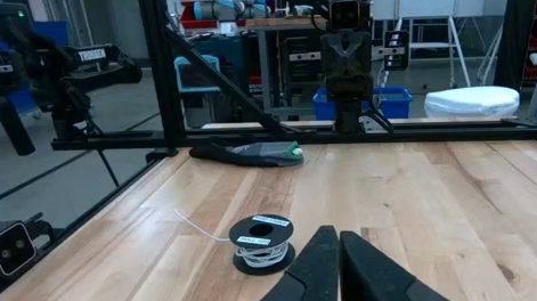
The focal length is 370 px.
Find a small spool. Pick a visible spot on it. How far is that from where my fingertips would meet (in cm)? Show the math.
Where the fingertips would meet: at (339, 243), depth ≈ 10.9 cm
Small spool: at (260, 232), depth ≈ 39.2 cm
Forward = object depth - fingertip depth = 39.2 - 10.9 = 28.3 cm
Right of the fingertips ≈ -5.7 cm
Down from the fingertips ≈ 3.5 cm
Total distance = sqrt(forward^2 + right^2 + down^2) = sqrt(28.3^2 + (-5.7)^2 + 3.5^2) = 29.1 cm
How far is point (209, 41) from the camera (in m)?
2.378
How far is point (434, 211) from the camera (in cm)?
47.1
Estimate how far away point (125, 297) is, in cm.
35.0
